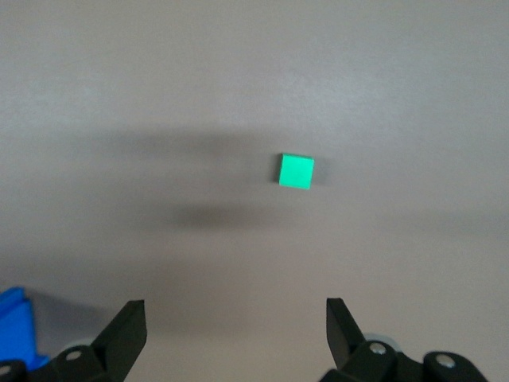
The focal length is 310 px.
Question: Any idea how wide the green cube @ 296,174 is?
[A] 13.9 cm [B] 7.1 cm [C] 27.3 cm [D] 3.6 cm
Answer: [D]

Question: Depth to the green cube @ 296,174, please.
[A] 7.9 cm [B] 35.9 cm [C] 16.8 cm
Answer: [B]

